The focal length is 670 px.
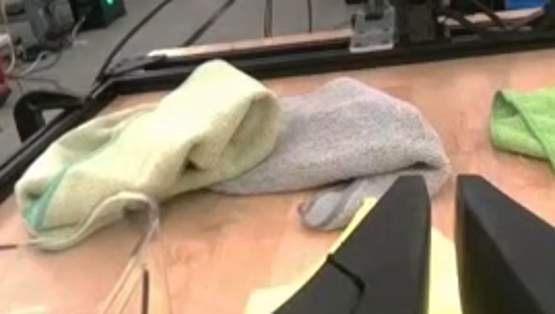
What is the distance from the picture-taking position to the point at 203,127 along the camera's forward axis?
0.499 m

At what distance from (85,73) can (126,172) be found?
377.6 centimetres

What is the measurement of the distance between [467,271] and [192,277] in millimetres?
368

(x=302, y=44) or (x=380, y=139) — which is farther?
(x=302, y=44)

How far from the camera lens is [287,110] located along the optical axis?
589 mm

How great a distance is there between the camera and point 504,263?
75 mm

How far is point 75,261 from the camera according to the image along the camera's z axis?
0.495m

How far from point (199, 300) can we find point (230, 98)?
166mm

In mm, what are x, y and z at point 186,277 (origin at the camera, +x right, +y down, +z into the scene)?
(-55, 76, 448)

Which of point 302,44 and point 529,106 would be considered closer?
point 529,106

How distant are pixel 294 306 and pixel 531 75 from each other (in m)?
0.635

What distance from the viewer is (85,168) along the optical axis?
507mm

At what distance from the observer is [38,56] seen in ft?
15.363

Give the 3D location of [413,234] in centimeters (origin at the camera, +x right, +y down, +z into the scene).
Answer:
(1.7, 0.9, 8.2)

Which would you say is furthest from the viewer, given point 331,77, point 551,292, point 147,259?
point 331,77

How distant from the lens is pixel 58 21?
515.6 cm

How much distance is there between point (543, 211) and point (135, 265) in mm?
274

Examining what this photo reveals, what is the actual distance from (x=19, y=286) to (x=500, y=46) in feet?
1.708

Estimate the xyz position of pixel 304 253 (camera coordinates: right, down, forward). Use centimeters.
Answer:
(1.9, 6.1, 44.3)

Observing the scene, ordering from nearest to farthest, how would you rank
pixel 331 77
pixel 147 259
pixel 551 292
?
pixel 551 292 → pixel 147 259 → pixel 331 77

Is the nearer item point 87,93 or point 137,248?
point 137,248

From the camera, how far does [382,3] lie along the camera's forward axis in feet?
2.734

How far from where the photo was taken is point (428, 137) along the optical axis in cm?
47.3
